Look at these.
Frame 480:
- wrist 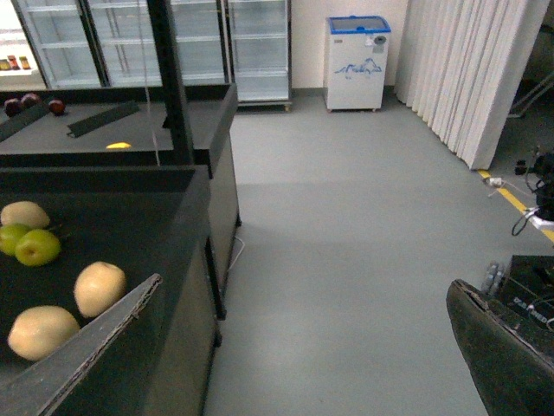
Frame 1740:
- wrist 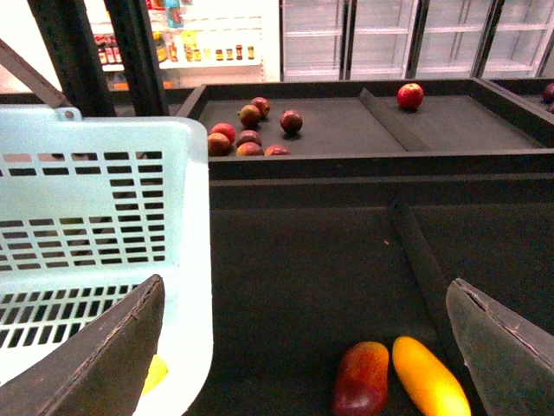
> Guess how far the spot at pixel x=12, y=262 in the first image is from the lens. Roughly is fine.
74 centimetres
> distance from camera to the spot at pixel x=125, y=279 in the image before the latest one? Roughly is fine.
65 centimetres
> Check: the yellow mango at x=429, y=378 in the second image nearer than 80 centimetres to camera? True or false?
True
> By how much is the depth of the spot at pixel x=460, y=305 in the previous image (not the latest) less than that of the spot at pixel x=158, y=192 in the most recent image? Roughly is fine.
29 centimetres
